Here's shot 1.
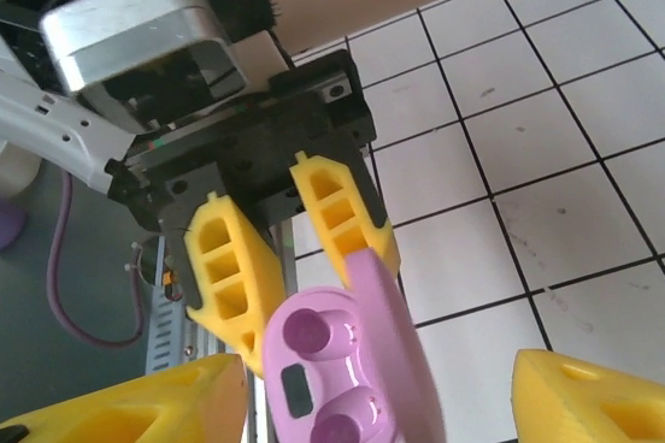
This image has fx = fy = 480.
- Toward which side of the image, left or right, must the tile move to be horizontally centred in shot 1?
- left
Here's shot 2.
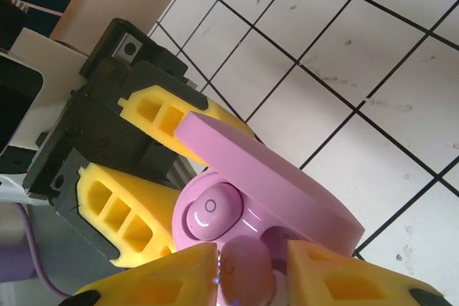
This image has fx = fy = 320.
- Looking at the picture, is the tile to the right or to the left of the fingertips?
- right
